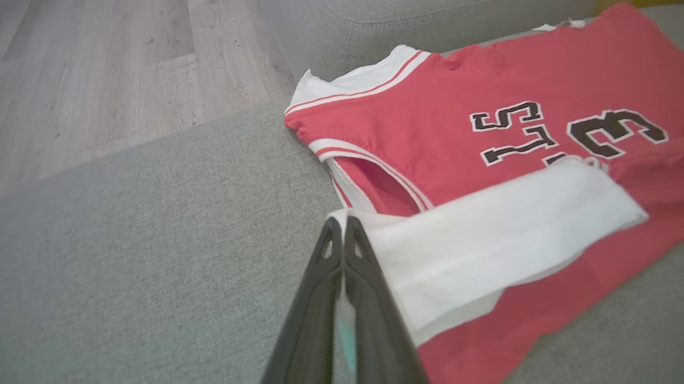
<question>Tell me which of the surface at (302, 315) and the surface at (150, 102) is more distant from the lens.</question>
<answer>the surface at (150, 102)</answer>
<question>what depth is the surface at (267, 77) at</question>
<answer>about 78.9 centimeters</answer>
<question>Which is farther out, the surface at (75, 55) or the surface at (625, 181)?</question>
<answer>the surface at (75, 55)</answer>
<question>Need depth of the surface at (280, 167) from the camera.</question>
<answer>about 19.7 centimeters</answer>
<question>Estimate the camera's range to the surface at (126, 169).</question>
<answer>about 21.4 centimeters</answer>
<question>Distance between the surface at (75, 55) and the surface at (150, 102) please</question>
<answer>about 45.7 centimeters</answer>
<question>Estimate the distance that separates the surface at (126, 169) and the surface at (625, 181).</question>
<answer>about 37.4 centimeters</answer>
